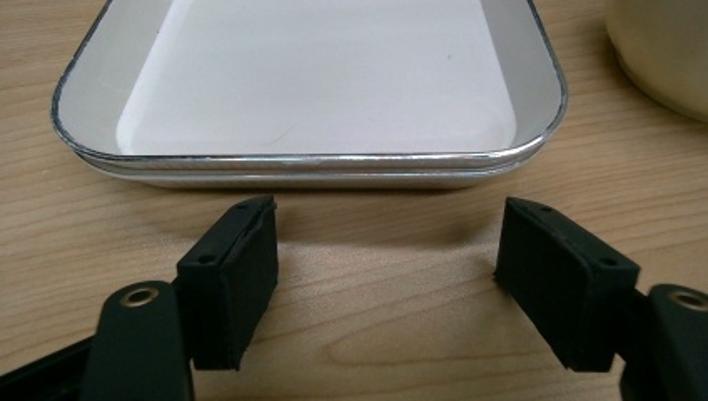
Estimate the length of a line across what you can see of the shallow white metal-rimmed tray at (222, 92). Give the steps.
True size ≈ 15.0 cm
Opposite edges: (55, 93), (565, 93)
Size in the image = 565 - 55 = 510 px
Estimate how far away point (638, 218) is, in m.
0.11
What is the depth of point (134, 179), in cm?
10.2
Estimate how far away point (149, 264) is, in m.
0.10
